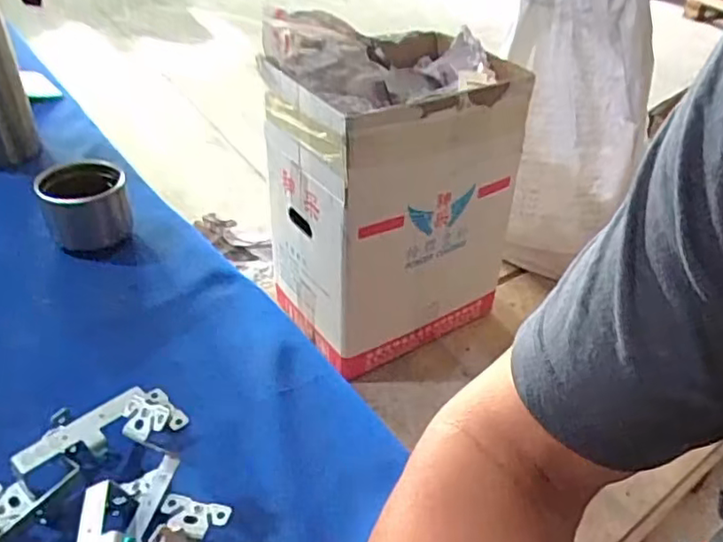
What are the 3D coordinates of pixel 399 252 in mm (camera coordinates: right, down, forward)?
(65, -31, 1108)

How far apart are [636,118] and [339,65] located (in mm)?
679

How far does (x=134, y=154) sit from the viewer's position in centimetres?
235.3

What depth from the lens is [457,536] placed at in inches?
10.45

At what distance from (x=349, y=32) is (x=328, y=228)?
361mm

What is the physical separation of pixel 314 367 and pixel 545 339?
0.636ft

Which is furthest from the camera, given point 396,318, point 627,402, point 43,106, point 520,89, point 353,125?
point 396,318

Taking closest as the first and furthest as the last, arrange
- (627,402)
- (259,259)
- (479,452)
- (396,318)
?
(627,402) < (479,452) < (396,318) < (259,259)

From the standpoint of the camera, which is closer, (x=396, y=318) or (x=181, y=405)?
(x=181, y=405)

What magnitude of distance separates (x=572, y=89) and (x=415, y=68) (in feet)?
1.191

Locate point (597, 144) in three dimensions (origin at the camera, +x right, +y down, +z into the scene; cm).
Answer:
(52.0, -27.8, 138.9)

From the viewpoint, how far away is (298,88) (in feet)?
3.450

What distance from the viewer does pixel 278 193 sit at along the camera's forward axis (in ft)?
4.029

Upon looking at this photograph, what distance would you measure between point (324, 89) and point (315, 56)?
2.61 inches

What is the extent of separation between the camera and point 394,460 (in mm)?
376

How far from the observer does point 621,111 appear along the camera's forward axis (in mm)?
1322

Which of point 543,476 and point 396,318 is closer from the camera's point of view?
point 543,476

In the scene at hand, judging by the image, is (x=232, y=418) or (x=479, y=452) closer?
(x=479, y=452)

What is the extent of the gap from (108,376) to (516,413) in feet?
0.836

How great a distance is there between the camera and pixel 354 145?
93.6 cm

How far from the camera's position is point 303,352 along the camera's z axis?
0.444 metres

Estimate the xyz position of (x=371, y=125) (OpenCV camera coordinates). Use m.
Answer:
(0.015, -0.209, 0.924)

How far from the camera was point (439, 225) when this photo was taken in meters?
1.111
